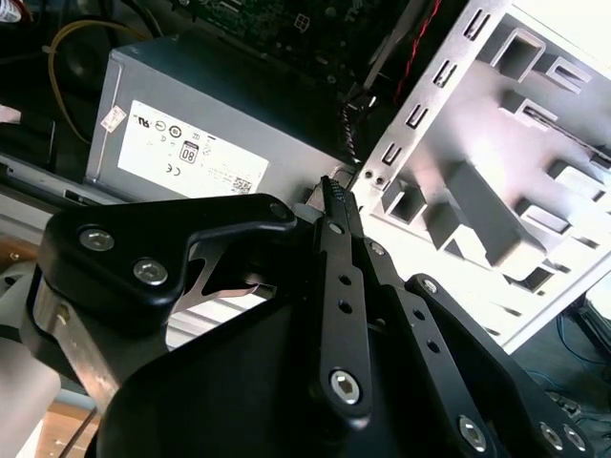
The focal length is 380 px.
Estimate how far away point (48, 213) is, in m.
0.215
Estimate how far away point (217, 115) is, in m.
0.199
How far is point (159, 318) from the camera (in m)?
0.074
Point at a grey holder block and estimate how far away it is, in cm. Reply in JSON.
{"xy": [512, 50], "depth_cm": 29.8}
